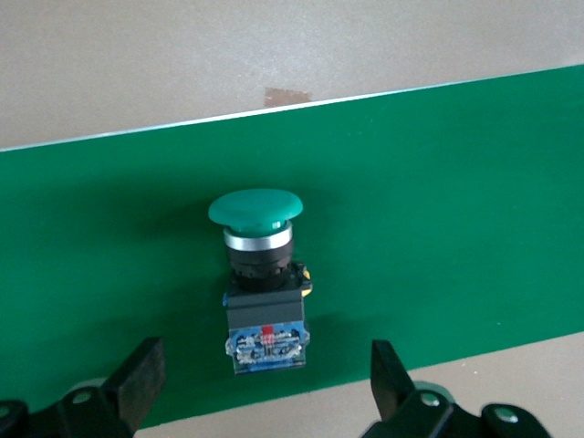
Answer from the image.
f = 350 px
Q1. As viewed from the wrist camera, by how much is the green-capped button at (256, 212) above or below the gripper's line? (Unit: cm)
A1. 6.5cm up

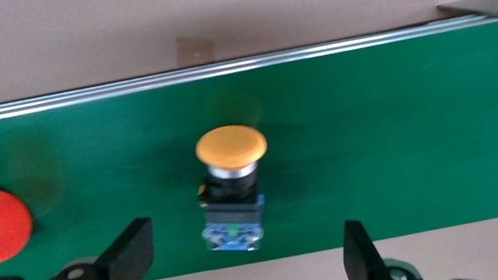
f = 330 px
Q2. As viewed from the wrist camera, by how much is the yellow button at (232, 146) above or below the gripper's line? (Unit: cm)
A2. 3.5cm up

